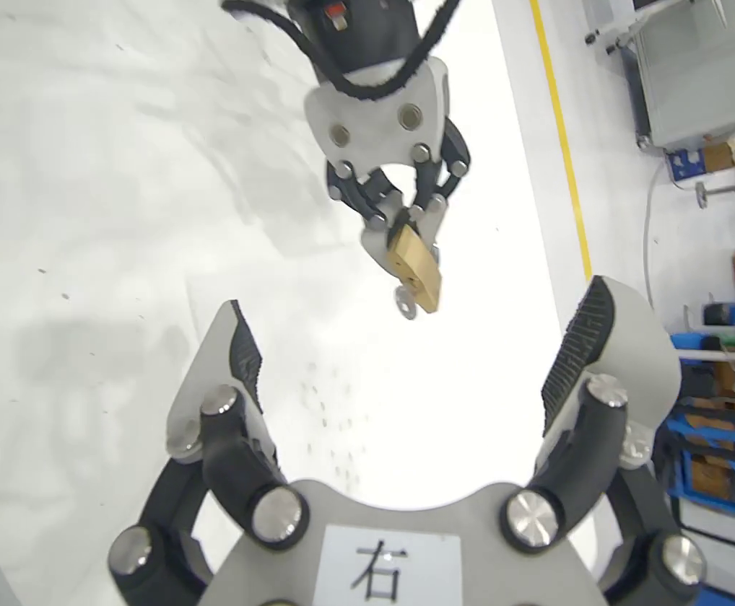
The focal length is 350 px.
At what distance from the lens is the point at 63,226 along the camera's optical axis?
0.737 feet

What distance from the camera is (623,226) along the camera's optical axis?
2205 millimetres

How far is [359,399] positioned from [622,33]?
11.340 ft

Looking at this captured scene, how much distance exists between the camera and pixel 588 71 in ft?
6.663

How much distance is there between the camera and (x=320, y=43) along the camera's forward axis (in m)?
0.148

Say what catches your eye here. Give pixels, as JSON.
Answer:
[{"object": "small silver key", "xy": [403, 300]}]

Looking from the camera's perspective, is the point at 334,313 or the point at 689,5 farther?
the point at 689,5

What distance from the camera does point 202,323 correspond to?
26.5 centimetres

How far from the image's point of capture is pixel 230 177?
0.272 m

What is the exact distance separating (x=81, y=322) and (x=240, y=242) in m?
0.118

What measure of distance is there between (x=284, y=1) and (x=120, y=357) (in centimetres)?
23.8

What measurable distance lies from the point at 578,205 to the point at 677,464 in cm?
193.6

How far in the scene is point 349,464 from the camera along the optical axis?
0.320 metres

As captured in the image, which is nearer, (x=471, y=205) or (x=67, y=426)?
(x=67, y=426)

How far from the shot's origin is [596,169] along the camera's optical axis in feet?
6.659

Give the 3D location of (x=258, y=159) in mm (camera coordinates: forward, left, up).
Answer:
(281, 89, 120)

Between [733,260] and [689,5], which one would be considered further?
[733,260]

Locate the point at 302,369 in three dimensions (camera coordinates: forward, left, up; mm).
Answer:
(299, 52, -55)
